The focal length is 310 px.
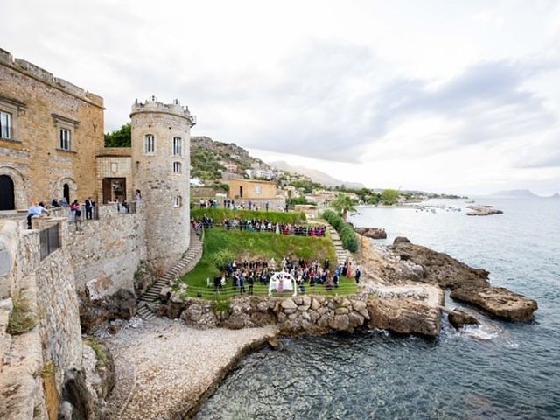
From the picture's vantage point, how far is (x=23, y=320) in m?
5.31

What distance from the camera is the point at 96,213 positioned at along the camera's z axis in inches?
744

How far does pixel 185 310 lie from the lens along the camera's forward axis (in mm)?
19922

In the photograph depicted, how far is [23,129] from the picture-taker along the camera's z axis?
19.1m

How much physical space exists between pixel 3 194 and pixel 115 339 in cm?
1109

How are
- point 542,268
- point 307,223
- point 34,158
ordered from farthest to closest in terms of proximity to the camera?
point 542,268
point 307,223
point 34,158

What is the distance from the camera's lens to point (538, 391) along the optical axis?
1556 centimetres

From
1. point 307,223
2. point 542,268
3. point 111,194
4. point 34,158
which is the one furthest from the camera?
point 542,268

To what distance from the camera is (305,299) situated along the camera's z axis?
21.2 meters

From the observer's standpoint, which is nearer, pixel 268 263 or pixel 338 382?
pixel 338 382

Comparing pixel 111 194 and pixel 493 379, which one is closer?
pixel 493 379

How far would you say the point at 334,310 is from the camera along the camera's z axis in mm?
21219

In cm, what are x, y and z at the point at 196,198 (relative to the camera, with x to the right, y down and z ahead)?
(-947, -134, 3541)

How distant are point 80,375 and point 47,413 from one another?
20.6 feet

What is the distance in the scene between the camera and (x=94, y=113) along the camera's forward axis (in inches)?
970

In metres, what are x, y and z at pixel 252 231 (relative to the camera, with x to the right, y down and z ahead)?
(-2.60, 2.02, 29.42)

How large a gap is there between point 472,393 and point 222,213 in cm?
2345

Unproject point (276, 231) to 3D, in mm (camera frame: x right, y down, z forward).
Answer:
(-375, 2039, 29719)

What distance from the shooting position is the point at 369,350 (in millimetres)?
18703

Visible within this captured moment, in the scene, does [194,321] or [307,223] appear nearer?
[194,321]

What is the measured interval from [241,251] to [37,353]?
23287 millimetres

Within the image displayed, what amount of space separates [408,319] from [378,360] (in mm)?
4684

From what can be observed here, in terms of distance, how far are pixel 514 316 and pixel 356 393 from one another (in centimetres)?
1615
